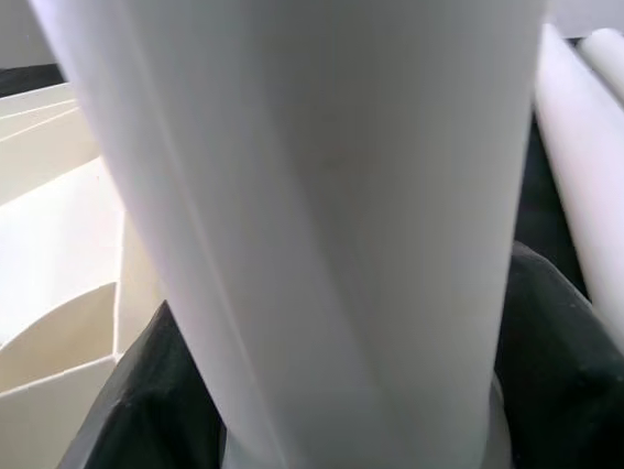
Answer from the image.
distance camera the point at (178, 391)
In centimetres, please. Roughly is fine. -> 6 cm
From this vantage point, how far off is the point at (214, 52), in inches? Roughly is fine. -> 2 in
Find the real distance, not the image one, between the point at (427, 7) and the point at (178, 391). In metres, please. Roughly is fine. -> 0.06 m
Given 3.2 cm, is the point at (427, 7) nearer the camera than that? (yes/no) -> no
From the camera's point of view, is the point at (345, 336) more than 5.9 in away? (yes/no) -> no
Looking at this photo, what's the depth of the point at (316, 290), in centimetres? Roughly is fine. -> 6 cm
